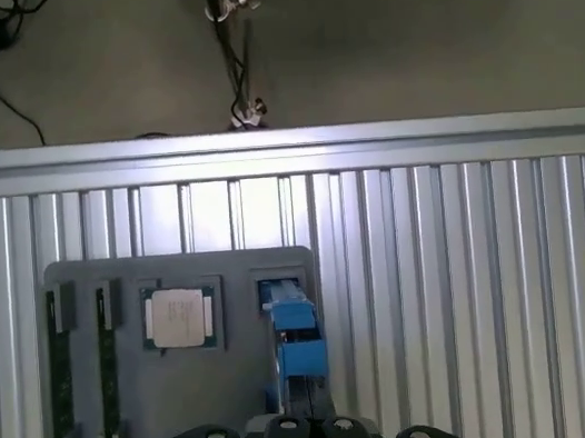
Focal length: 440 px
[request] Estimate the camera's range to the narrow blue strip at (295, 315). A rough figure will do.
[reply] Its depth is about 18 cm.
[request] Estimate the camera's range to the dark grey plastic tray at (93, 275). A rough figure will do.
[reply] Its depth is about 32 cm.
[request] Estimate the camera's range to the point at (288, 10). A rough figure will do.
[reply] Its depth is about 121 cm.
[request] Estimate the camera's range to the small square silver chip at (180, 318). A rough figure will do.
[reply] Its depth is about 31 cm.
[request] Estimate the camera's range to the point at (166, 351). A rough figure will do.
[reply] Its depth is about 32 cm.
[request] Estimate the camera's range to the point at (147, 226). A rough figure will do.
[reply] Its depth is about 33 cm.
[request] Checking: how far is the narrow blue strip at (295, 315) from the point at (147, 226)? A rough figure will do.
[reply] Straight line: 19 cm.
